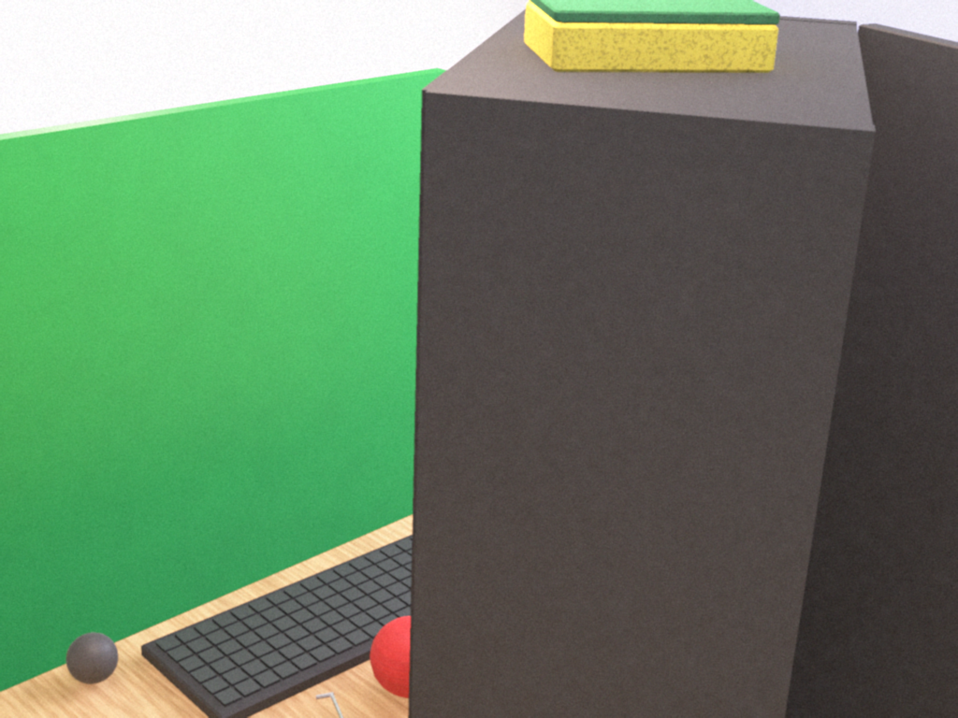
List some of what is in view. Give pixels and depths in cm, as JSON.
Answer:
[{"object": "keyboard", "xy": [287, 635], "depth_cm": 120.9}, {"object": "ball", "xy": [92, 658], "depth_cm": 113.9}]

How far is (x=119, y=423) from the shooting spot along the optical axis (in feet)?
4.551

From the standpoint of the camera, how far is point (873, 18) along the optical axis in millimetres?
4786

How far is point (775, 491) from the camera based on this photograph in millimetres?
649

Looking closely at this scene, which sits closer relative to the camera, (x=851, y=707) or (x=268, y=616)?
(x=851, y=707)

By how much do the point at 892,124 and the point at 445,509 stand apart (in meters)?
0.368

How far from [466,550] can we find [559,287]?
153 mm

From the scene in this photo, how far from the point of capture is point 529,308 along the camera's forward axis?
0.641 m

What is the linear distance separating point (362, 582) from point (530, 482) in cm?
64.8

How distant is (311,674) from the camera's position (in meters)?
1.163

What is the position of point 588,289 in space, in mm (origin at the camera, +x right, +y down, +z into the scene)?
(51, -32, 631)

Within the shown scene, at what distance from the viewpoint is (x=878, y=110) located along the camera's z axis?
0.834 m

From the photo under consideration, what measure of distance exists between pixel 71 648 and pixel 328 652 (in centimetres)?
21.5

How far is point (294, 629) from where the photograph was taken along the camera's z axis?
1.216 m

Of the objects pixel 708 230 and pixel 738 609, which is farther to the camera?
pixel 738 609

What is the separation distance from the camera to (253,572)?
1.583m

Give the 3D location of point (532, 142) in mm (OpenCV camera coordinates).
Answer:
(24, -96, 611)
